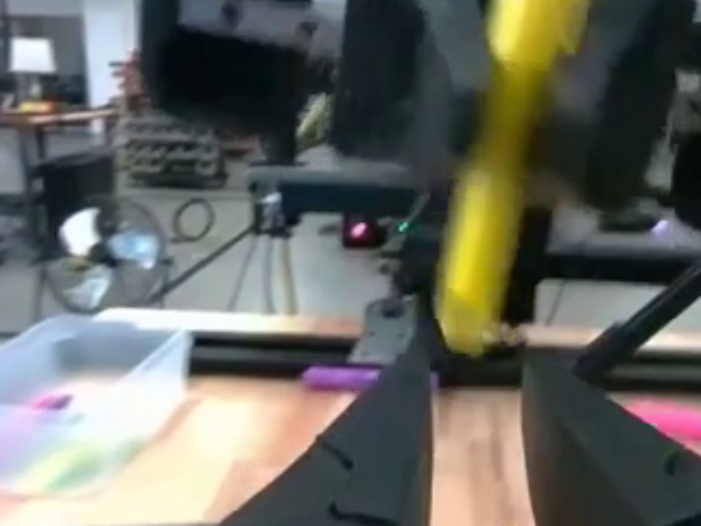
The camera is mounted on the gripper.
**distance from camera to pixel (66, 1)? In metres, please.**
Approximately 4.68m.

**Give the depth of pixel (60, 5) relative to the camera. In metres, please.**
Approximately 4.68m.

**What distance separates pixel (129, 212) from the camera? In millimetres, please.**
Approximately 3369mm.

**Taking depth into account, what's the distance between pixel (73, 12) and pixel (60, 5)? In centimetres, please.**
Approximately 8cm.

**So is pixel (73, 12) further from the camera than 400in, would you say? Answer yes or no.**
No.

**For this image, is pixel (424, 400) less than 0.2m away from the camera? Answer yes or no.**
Yes.

